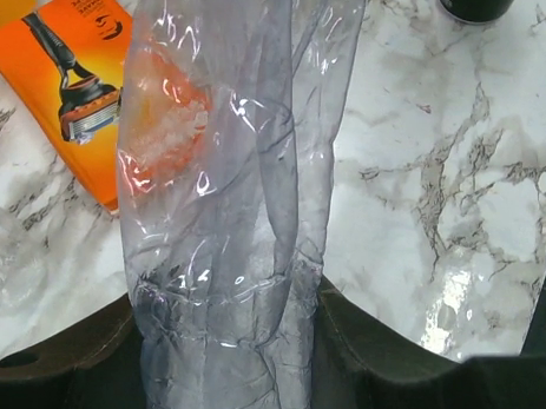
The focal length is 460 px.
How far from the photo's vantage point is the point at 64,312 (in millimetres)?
275

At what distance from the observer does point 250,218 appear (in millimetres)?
86

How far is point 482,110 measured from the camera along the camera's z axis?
33.5 cm

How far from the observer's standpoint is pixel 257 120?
0.274 feet

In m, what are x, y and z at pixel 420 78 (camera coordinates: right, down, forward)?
(0.109, -0.093, 0.347)

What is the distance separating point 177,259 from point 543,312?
0.268 metres

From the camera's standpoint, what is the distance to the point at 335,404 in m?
0.083

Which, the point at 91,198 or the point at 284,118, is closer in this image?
the point at 284,118

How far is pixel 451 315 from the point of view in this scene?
0.903 feet

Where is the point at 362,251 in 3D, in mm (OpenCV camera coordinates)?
(56, 30, 291)

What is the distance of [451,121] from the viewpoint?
1.086ft

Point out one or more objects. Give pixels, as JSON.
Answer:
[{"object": "crumpled clear bottle", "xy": [231, 198]}]

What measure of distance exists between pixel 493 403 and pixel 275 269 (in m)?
0.056

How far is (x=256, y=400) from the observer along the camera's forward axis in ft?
0.311

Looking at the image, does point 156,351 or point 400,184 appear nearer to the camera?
point 156,351

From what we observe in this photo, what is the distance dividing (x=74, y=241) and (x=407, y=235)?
0.701ft

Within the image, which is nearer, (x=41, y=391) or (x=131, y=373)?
(x=41, y=391)

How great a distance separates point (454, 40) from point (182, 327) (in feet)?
1.142
